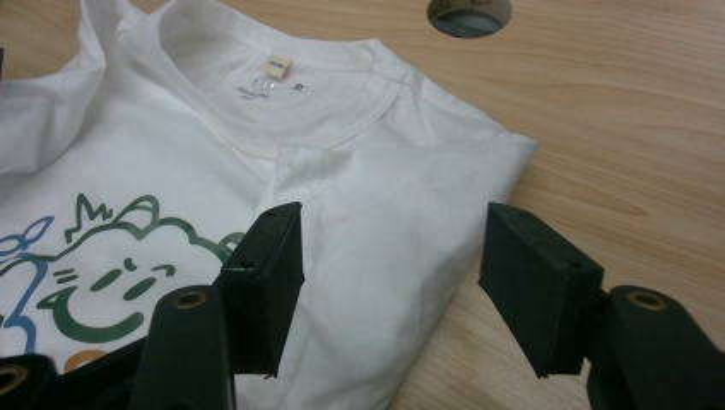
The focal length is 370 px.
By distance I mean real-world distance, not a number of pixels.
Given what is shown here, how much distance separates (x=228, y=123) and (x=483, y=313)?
15.9 cm

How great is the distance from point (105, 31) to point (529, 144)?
0.893 ft

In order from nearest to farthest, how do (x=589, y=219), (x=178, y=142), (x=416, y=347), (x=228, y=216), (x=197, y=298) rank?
(x=197, y=298), (x=416, y=347), (x=589, y=219), (x=228, y=216), (x=178, y=142)

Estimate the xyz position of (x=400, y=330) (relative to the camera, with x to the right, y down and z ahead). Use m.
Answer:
(0.013, 0.043, 0.127)

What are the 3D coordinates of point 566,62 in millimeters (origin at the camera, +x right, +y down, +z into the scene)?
(109, -76, 196)

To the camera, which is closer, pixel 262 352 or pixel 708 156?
pixel 262 352

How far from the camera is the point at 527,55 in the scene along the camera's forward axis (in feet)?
0.66

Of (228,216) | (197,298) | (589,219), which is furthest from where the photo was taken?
(228,216)

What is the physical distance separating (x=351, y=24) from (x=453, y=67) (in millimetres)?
72

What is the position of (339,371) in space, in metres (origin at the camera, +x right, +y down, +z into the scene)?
(-0.007, 0.056, 0.124)

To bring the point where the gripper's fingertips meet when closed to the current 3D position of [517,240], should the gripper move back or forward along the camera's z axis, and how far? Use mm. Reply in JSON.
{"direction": "back", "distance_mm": 28}

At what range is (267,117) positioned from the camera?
0.20 m

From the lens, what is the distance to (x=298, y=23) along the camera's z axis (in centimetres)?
23.5

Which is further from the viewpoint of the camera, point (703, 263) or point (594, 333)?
point (703, 263)

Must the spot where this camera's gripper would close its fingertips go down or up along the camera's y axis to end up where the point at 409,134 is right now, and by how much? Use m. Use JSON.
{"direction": "up", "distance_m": 0.042}

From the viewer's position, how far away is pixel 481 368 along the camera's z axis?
0.13 metres

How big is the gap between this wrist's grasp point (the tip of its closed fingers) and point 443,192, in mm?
32

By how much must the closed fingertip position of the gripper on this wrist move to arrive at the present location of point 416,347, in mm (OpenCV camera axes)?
(11, 44, 19)

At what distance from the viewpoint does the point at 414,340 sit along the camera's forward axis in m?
0.13

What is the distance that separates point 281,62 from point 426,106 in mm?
92

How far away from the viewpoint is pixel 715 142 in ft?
0.54

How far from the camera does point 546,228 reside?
0.275 feet

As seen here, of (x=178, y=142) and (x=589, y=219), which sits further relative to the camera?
(x=178, y=142)

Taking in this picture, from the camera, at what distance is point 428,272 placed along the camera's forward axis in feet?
0.44

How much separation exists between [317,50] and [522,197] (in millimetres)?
144

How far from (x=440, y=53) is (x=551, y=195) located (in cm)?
10.1

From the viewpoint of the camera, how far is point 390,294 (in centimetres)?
13.2
